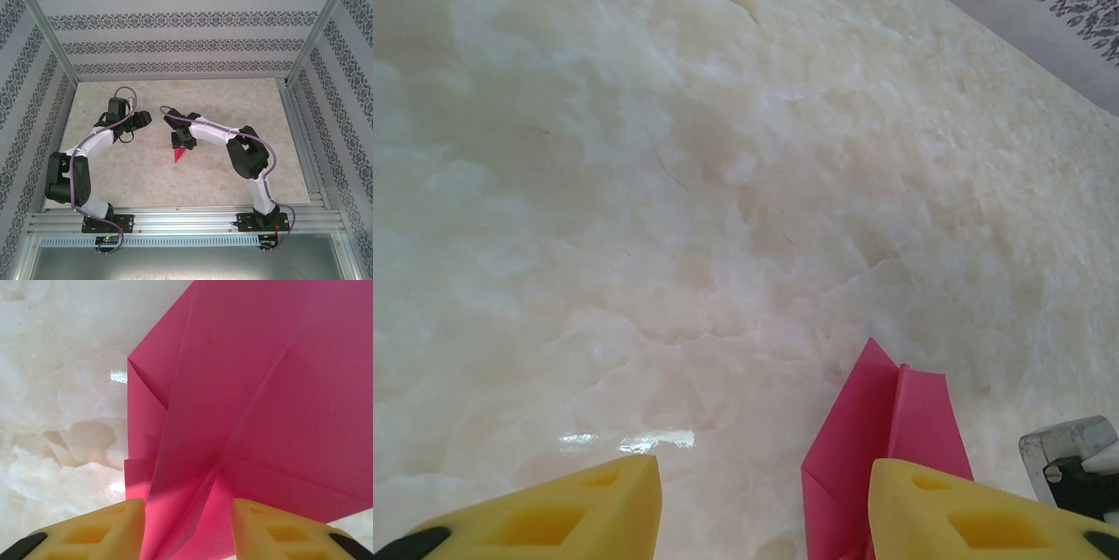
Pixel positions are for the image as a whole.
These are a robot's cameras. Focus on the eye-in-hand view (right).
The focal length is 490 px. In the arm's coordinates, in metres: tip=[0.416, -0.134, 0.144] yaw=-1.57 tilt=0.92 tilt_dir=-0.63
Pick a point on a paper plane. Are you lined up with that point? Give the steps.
Paper plane: at (870, 434)
Spot straight below the gripper: (566, 448)
Gap right in the picture ≈ 0.173 m
Gap up in the picture ≈ 0.004 m
Picture right, in the arm's axes = (cos(yaw), sin(yaw)) = (cos(-1.57), sin(-1.57)) = (0.001, -1.000)
Picture up, in the arm's axes = (-sin(yaw), cos(yaw)) = (1.000, 0.001)
Move = gap right × picture right + gap up × picture up = 0.173 × (0.001, -1.000) + 0.004 × (1.000, 0.001) = (0.004, -0.173) m
New position = tip + move = (0.416, -0.134) + (0.004, -0.173) = (0.420, -0.307) m
Length of the move = √(0.004² + (-0.173)²) = 0.173 m
Lined up (within 0.02 m)? 0.173 ≥ 0.02, so no
